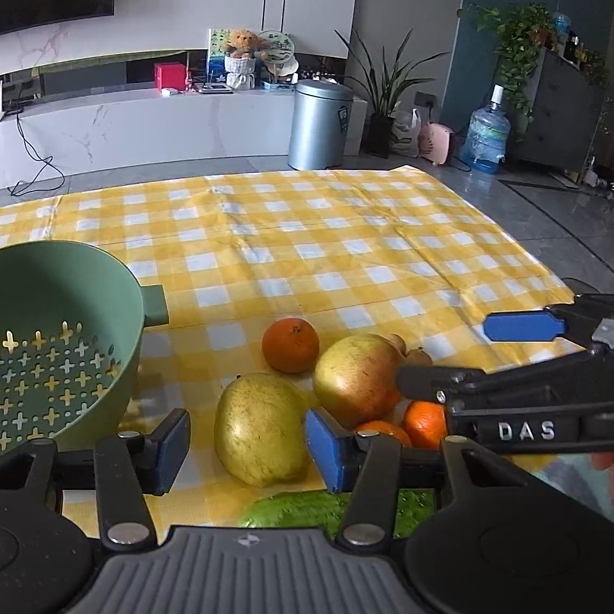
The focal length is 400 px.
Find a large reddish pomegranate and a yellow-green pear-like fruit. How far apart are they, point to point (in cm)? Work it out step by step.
Large reddish pomegranate: pixel (356, 379), depth ≈ 25.3 cm
Yellow-green pear-like fruit: pixel (258, 436), depth ≈ 21.5 cm
Gap in the image plane ≈ 6.9 cm
Depth gap = 25.3 - 21.5 = 3.8 cm
Total distance = √(gap in the image plane² + depth gap²) = √(6.9² + 3.8²) = 7.9 cm
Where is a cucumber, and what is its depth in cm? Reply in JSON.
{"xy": [289, 507], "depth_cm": 20.3}
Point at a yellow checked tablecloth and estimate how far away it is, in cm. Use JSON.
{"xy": [299, 242], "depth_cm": 46.3}
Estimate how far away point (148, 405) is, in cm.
28.6
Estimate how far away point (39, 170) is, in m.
1.478
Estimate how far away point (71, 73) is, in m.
1.483
